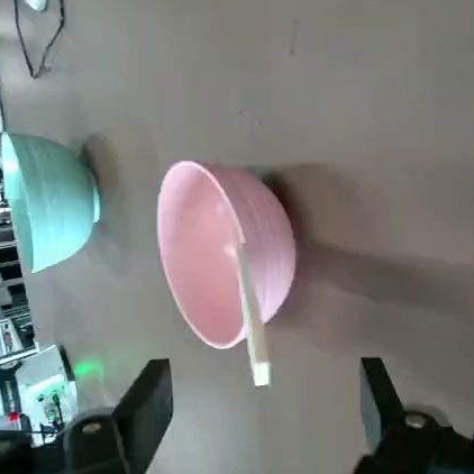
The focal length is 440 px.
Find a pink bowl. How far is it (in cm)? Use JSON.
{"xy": [215, 208], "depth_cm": 31.6}
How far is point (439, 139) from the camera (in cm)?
19.4
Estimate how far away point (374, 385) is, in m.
0.121
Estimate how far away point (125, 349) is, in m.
0.669
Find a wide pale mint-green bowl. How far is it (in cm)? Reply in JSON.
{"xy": [49, 189], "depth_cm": 55.0}
